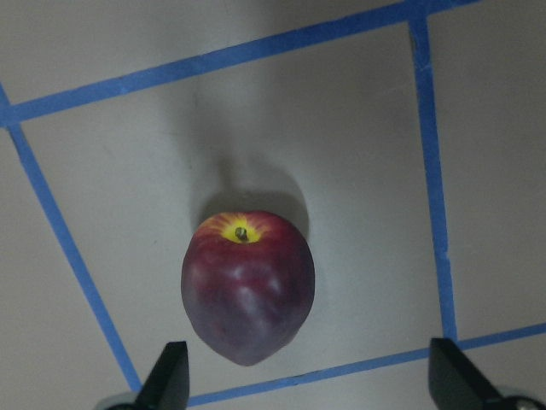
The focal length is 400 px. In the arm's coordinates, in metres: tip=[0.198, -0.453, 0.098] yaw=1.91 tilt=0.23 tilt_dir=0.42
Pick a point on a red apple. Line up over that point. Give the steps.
Red apple: at (249, 269)
Where the gripper would land: (297, 288)
Offset right in the picture ≈ -0.024 m
Offset up in the picture ≈ 0.013 m
Picture right, in the arm's axes = (cos(yaw), sin(yaw)) = (cos(1.91), sin(1.91)) = (-0.333, 0.943)
Picture up, in the arm's axes = (-sin(yaw), cos(yaw)) = (-0.943, -0.333)
Move = offset right × picture right + offset up × picture up = -0.024 × (-0.333, 0.943) + 0.013 × (-0.943, -0.333) = (-0.004, -0.027) m
New position = tip + move = (0.198, -0.453) + (-0.004, -0.027) = (0.194, -0.480) m
Distance to move = √((-0.004)² + (-0.027)²) = 0.027 m
Lined up before the move (within 0.02 m)? 0.027 ≥ 0.02, so no
